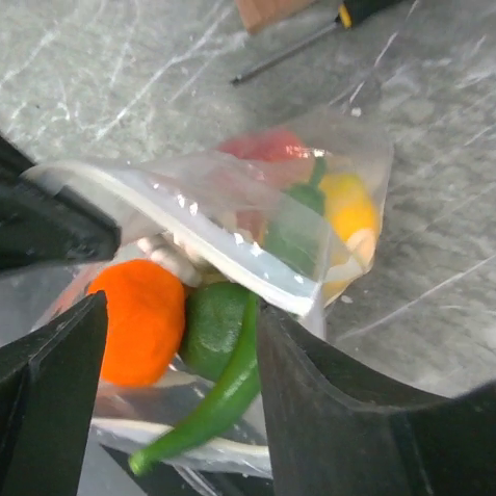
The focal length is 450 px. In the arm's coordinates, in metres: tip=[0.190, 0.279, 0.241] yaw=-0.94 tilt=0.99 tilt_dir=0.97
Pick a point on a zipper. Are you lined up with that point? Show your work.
Zipper: at (216, 256)
Where the gripper would land if lowered straight down: (324, 282)
Error right in the image: about 0.015 m (measured in the arm's xy plane; from this camera angle, the point appears left of the landing spot)
Error up in the image: about 0.017 m
Image right, in the arm's axes = (cos(yaw), sin(yaw)) = (cos(-0.94), sin(-0.94)) = (0.590, -0.808)
Image up, in the arm's axes = (-sin(yaw), cos(yaw)) = (0.808, 0.590)
Move = error right * image right + error up * image up = 0.015 * (0.590, -0.808) + 0.017 * (0.808, 0.590) = (0.023, -0.002) m
Goal = tip + move = (0.190, 0.279) + (0.023, -0.002) = (0.213, 0.277) m
Length of the move = sqrt(0.023^2 + (-0.002)^2) = 0.023 m
Lined up (within 0.02 m)? 0.023 >= 0.02, so no
